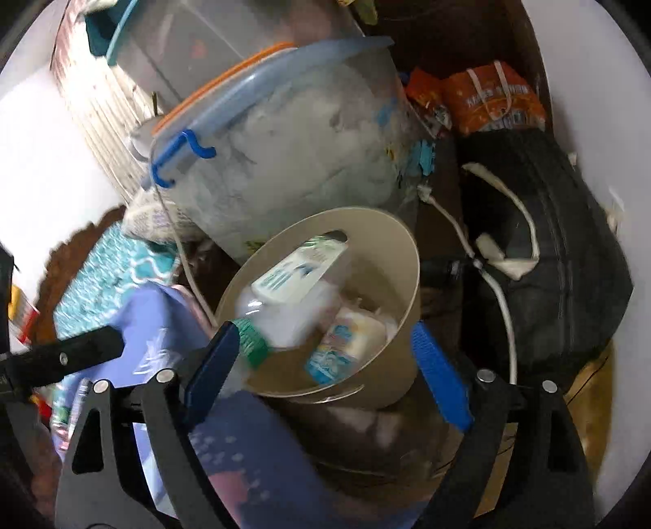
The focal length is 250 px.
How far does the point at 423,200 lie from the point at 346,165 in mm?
333

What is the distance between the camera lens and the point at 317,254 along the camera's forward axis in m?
0.25

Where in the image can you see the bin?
(403, 261)

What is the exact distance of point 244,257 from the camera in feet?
1.68

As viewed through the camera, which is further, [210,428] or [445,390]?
[210,428]

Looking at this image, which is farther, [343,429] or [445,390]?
[343,429]

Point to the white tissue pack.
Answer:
(350, 342)

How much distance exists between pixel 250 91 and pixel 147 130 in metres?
0.29

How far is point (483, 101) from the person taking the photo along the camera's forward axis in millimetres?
594

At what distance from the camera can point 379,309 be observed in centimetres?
34.1

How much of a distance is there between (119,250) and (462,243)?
6.597ft

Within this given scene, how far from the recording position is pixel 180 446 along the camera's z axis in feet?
0.13

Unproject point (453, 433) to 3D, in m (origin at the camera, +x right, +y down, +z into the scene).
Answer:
(0.162, 0.218, 0.232)

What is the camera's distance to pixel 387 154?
12.93 inches

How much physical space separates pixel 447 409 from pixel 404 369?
0.17 meters

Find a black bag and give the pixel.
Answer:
(545, 252)

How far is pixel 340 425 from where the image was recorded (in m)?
0.31

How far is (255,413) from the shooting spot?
9.29 inches

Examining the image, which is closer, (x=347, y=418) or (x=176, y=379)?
(x=176, y=379)

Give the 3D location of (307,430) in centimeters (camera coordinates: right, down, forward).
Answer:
(-2.8, 26.0, 32.4)

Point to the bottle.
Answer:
(285,301)
